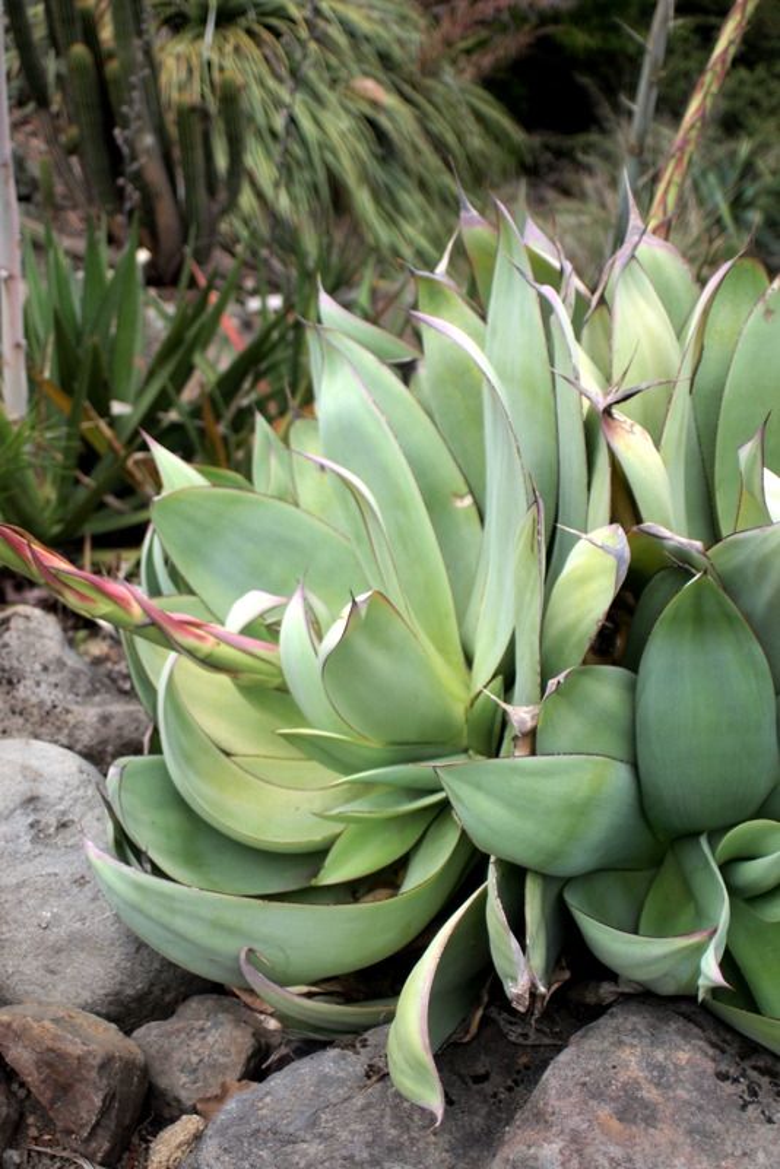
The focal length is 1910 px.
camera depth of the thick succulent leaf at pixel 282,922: 5.5 feet.
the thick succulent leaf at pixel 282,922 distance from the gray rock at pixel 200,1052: 0.7 feet.
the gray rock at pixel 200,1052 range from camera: 5.9 feet.
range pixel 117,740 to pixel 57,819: 0.9 feet.
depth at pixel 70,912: 6.2 feet.
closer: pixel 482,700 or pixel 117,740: Pixel 482,700.
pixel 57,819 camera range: 6.5 feet.
